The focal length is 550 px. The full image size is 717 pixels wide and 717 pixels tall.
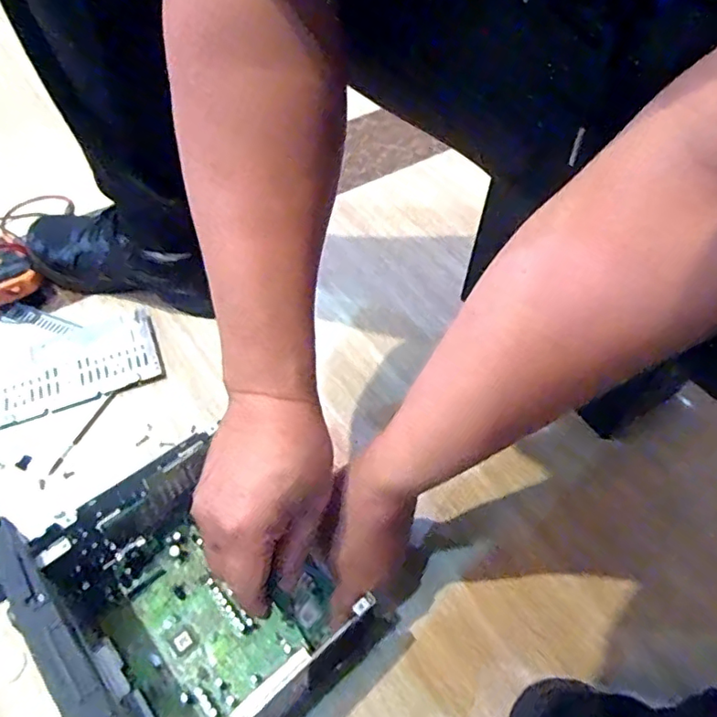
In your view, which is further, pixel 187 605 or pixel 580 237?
pixel 187 605

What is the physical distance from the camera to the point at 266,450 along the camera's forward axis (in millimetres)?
297

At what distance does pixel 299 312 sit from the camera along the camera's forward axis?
0.996 ft

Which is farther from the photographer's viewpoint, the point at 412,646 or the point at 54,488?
the point at 54,488

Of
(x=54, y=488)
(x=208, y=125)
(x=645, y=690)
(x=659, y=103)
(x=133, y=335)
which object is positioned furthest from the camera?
(x=133, y=335)

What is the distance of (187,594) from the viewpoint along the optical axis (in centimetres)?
43.8

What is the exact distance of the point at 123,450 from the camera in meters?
0.529

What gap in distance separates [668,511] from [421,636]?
252mm

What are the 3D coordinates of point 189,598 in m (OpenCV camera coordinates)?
(-0.134, 0.190, 0.437)

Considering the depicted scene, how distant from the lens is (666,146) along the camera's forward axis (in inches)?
7.96

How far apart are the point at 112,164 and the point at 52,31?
0.373 ft

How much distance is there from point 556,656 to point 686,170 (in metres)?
0.388

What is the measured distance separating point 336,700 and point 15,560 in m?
0.248

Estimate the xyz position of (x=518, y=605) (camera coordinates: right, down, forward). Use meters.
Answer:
(0.134, 0.208, 0.463)

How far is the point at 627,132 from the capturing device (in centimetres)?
22.5

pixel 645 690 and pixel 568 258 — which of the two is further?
pixel 645 690

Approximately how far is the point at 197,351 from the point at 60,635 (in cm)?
32.6

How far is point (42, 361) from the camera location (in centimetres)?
58.1

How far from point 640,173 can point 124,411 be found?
0.501 m

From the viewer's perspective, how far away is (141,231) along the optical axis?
0.563 metres

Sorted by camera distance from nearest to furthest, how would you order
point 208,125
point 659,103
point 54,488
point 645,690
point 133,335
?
point 659,103 → point 208,125 → point 645,690 → point 54,488 → point 133,335

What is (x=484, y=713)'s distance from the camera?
414 millimetres

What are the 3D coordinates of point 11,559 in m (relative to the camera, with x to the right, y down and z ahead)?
(-0.218, 0.126, 0.347)
